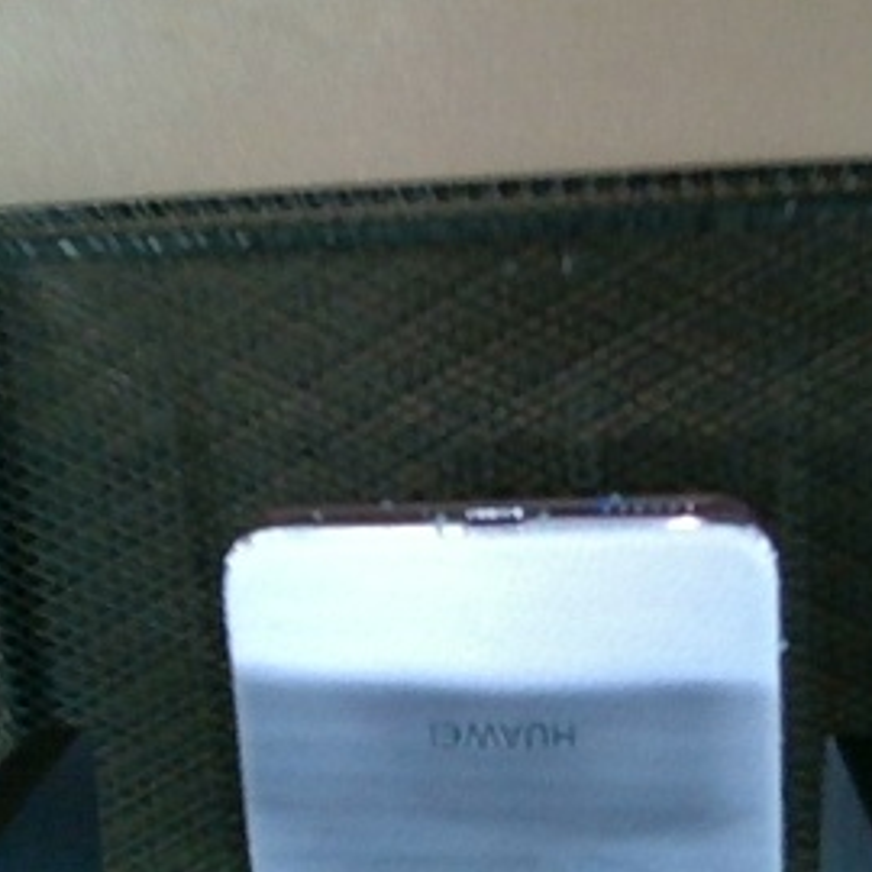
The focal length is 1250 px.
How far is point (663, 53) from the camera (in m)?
0.234
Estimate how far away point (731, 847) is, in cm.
16.6
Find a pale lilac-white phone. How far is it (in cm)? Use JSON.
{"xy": [498, 825], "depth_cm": 16.7}
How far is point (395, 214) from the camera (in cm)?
23.5
